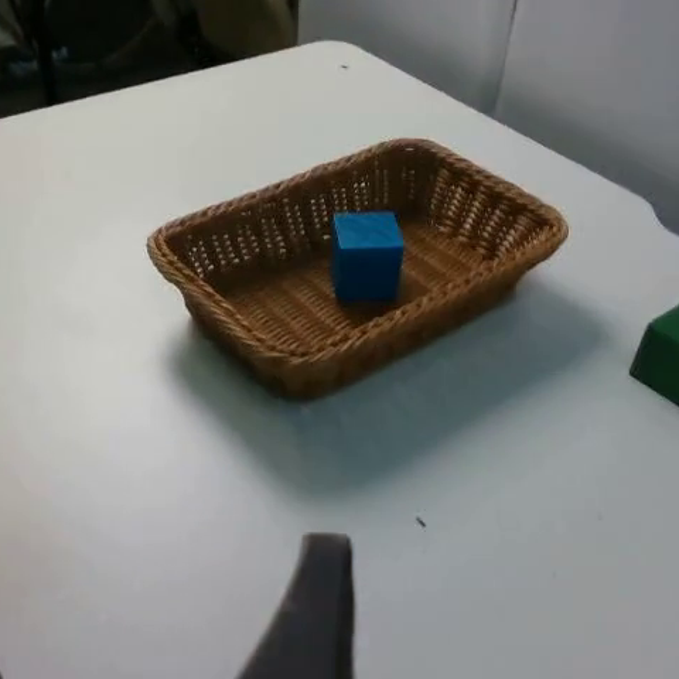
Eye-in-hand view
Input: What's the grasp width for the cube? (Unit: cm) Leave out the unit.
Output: 5.4
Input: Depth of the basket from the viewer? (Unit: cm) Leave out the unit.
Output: 54.6
